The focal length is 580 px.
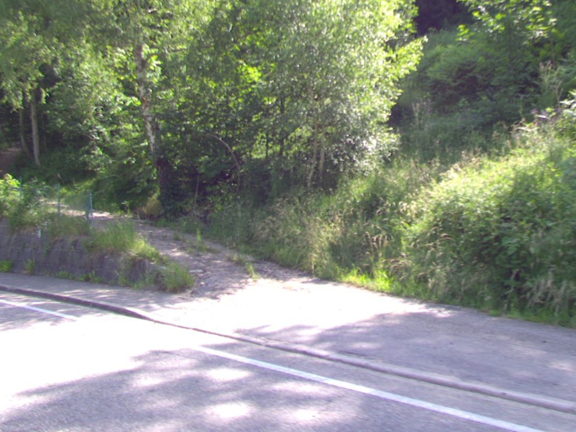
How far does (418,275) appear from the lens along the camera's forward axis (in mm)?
10061

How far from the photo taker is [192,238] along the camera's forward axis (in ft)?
48.7

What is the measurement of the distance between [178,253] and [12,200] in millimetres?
6668

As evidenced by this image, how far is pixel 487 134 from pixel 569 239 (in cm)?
844

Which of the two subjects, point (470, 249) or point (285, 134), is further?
point (285, 134)

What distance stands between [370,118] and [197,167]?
6092 millimetres

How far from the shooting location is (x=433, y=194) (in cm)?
1089

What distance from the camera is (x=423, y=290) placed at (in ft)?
31.3

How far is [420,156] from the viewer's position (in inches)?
607

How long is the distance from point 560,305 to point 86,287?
874 cm

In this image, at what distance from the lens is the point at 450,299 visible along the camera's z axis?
29.1 feet

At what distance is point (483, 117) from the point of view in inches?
669

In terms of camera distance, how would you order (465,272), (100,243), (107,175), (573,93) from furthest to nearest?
(107,175) > (573,93) > (100,243) > (465,272)

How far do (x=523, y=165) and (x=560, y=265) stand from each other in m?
2.67

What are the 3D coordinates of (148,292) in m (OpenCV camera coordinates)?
(-2.54, 1.36, 10.73)

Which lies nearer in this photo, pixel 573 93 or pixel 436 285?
pixel 436 285

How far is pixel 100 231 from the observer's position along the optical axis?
13.4 metres

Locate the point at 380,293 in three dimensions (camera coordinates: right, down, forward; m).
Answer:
(1.60, 1.30, 9.88)

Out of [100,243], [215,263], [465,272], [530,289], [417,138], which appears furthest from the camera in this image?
[417,138]

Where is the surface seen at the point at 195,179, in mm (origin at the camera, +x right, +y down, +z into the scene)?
(-3325, -1294, 21036)

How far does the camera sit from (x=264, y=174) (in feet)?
56.5

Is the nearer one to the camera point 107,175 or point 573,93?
point 573,93

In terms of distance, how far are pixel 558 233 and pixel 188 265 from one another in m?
6.42
